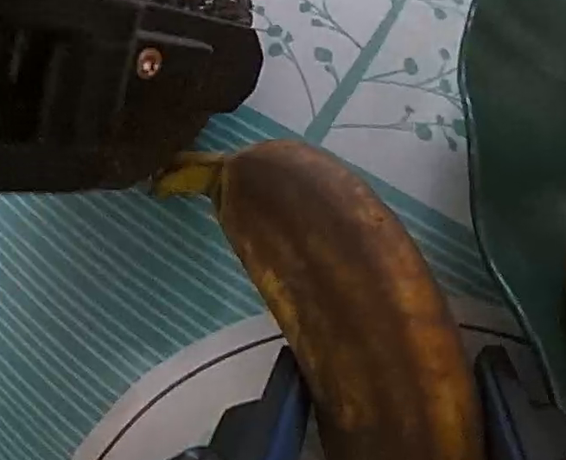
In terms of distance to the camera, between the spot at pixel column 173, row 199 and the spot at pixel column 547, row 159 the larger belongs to the spot at pixel column 173, row 199.
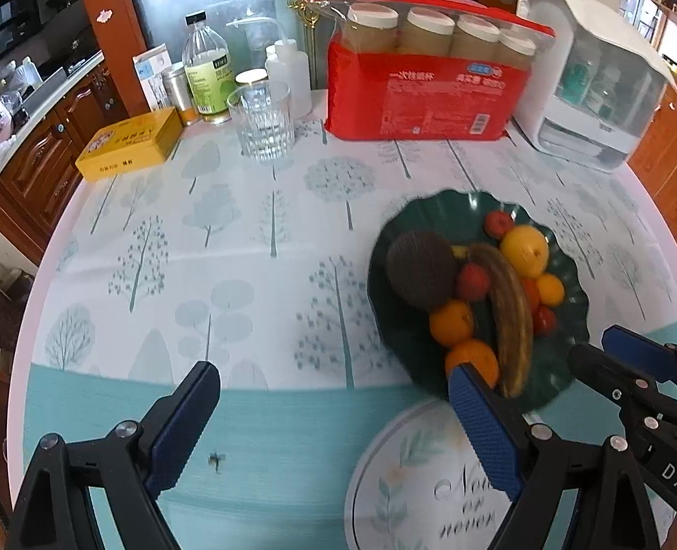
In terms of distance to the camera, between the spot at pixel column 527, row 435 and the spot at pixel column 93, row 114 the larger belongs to the spot at pixel column 93, row 114.
